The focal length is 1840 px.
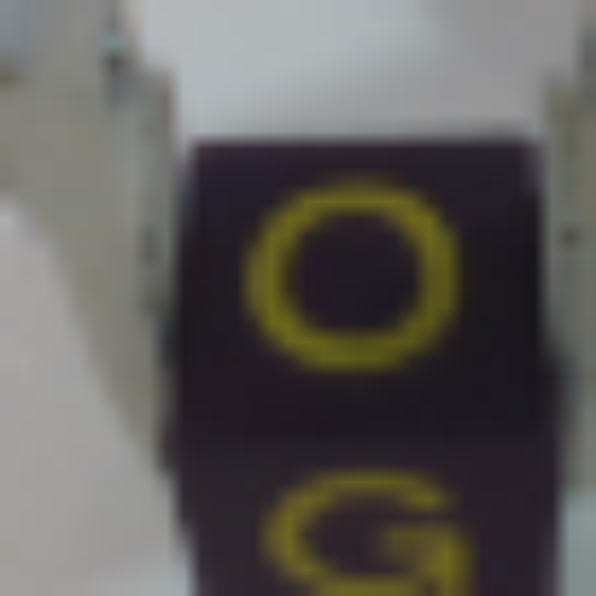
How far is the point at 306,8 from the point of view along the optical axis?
314 millimetres

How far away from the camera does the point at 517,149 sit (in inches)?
7.40

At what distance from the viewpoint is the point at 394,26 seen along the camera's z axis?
12.05 inches

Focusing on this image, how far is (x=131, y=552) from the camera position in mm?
241

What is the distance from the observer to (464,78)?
29.3cm

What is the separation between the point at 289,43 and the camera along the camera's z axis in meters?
0.307

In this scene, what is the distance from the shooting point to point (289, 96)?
0.296 m

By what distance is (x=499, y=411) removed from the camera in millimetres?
173
